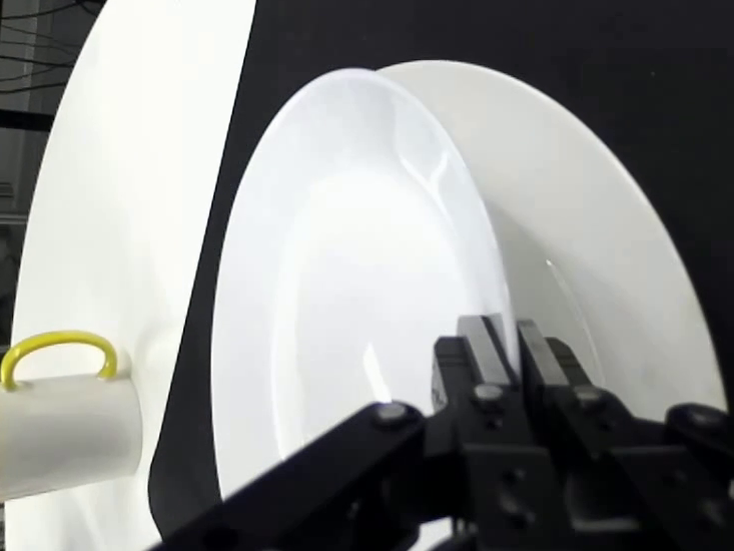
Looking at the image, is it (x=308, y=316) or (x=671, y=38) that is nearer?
(x=671, y=38)

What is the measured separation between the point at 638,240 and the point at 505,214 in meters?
0.048

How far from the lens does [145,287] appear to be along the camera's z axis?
48.8 centimetres

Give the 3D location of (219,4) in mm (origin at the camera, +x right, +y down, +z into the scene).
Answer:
(-83, -153, 389)

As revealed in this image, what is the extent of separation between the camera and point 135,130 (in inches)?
19.55

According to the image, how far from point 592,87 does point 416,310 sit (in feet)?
0.281

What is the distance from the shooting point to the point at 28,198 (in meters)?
3.880

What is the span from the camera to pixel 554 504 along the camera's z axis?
89 millimetres

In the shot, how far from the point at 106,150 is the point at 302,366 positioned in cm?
35.2

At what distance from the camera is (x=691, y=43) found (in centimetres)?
17.7

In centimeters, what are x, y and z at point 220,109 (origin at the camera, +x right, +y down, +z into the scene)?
(-8.3, -9.4, 38.8)

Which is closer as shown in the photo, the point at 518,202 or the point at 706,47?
the point at 706,47

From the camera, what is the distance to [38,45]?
2.724m

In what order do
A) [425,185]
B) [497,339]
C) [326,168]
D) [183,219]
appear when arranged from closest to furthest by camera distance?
[497,339] → [425,185] → [326,168] → [183,219]

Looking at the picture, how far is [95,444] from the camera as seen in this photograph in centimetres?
48.3

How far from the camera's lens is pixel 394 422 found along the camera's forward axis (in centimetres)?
11.6

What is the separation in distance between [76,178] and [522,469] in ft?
1.956

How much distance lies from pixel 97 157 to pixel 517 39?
437mm

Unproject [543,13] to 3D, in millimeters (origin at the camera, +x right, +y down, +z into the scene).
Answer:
(54, -81, 213)

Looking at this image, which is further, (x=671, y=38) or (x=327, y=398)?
(x=327, y=398)

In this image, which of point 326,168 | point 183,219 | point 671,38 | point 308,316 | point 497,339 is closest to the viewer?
point 497,339

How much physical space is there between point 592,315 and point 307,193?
0.123 meters

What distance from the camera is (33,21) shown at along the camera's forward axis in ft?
8.757
